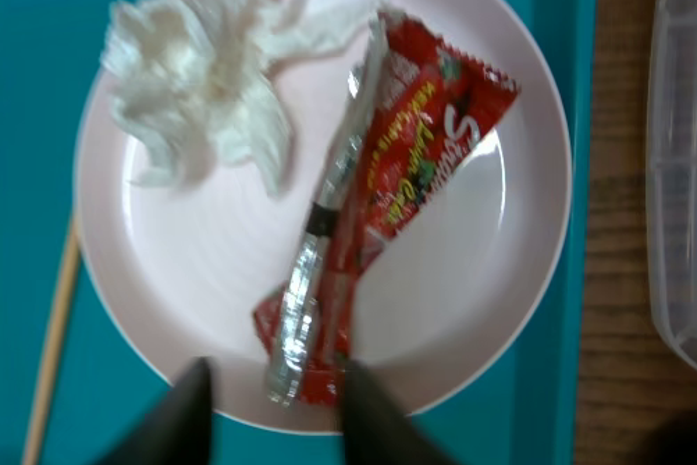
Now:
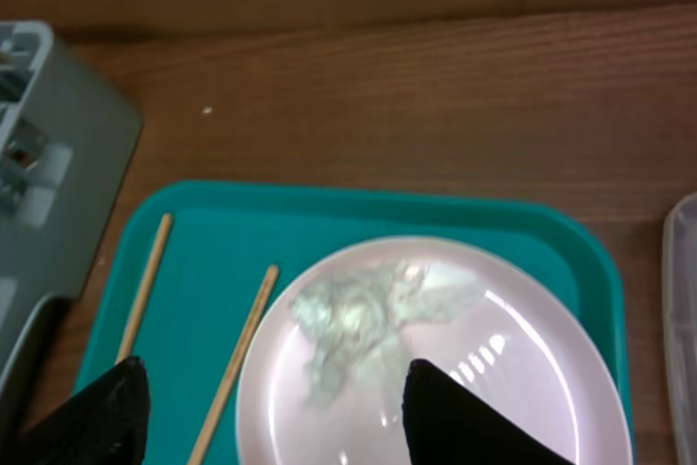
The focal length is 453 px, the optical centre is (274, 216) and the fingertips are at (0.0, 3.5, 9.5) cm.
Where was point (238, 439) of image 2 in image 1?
[84, 248]
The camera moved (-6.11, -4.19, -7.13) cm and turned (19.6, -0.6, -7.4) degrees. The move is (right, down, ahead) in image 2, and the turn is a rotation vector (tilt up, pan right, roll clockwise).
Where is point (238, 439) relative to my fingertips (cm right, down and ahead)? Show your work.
Same point in image 1: (84, 248)
Lens distortion: small
Without the rotation = (84, 248) rotated by (-19.6, 0.6, 7.4) degrees = (62, 386)
Parallax in x = 62 - 238 = -176 px
Pixels from centre = 62 - 274 = -212 px
Depth = (focal length * move right - pixels from centre * move ahead) / parallax = (453 * (-6.11) - (-212) * (-7.13)) / (-176) = (-2767.83 - 1511.56) / (-176) = -4279.39 / (-176) = 24.3 cm
Right of the camera = (x - centre x) * depth / focal length = (238 - 274) * 24.3 / 453 = -1.9 cm
Down from the camera = (y - centre y) * depth / focal length = (439 - 216) * 24.3 / 453 = 12.0 cm
Offset = (right, down, depth) - fingertips = (-1.9, 12.0, 24.3) - (0.0, 3.5, 9.5) = (-1.9, 8.5, 14.8) cm
Between the fingers? no
